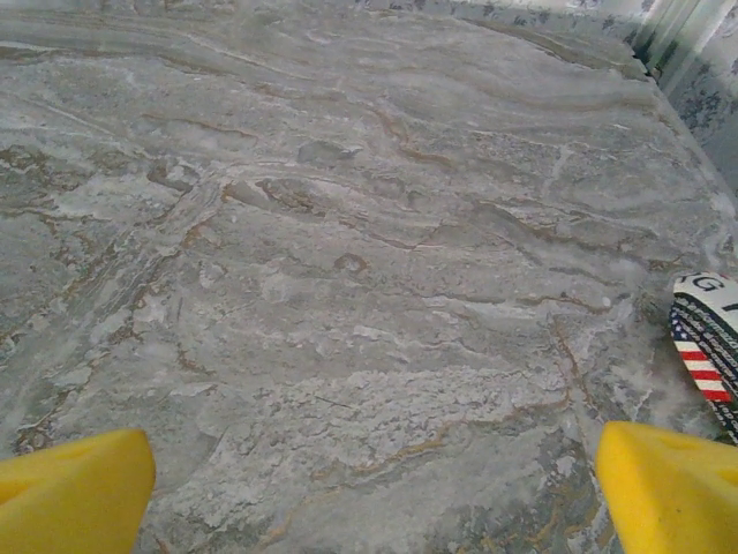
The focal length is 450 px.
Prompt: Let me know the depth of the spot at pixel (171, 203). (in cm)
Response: 21.9

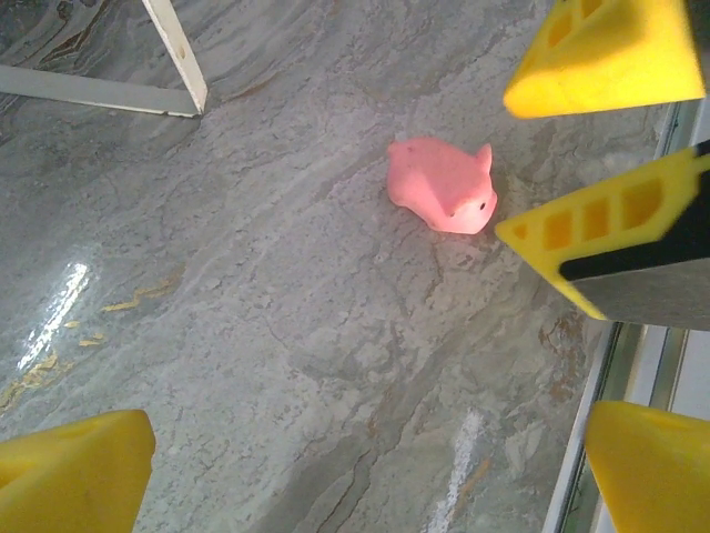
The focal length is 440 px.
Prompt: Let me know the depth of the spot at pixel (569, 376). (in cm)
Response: 17.5

